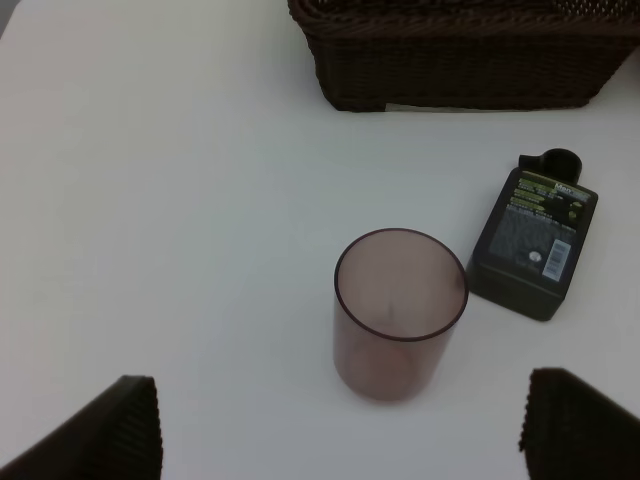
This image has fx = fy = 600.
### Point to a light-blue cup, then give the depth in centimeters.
not in view

### The mauve cup: more than 20 cm from the lens or not? Return a boolean.
true

